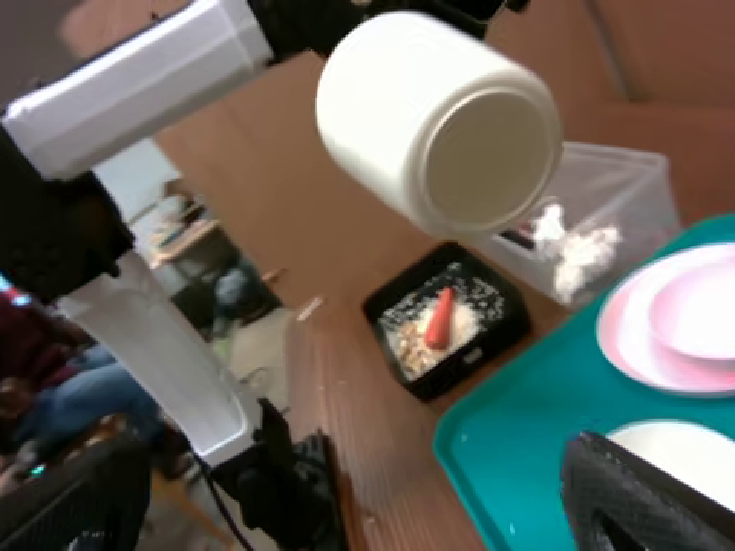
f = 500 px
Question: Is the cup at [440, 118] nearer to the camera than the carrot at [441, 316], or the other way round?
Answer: It looks like the cup is nearer.

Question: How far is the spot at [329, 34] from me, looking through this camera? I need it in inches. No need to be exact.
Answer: Roughly 12 in.

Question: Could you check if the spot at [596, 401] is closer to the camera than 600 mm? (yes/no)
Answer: yes

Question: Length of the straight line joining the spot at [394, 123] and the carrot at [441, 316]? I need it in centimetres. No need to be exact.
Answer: Just about 59 cm.

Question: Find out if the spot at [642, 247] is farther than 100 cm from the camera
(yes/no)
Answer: no

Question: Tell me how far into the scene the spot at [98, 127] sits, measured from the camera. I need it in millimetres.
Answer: 323 mm, roughly.

